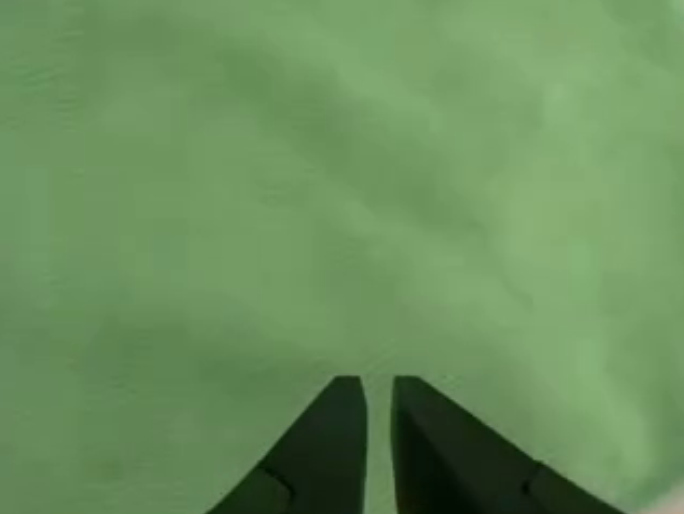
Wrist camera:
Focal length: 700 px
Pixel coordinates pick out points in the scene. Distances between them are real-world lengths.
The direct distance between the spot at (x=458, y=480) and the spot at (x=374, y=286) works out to 8.7 centimeters.
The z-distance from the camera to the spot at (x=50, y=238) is 13.9 centimeters.
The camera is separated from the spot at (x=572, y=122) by 18.7 centimeters.
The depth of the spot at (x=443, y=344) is 16.2 centimeters.
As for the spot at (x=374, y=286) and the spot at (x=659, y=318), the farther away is the spot at (x=659, y=318).
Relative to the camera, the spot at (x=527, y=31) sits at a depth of 18.9 centimeters.
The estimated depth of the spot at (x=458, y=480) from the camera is 7.4 centimeters.
